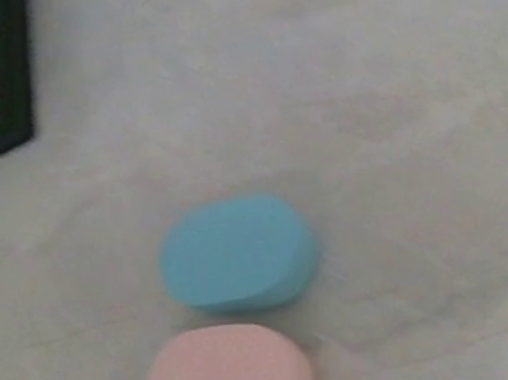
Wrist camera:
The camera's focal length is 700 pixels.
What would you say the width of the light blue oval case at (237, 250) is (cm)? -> Looks like 6.0 centimetres.
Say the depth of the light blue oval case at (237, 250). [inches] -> 10.1 inches.
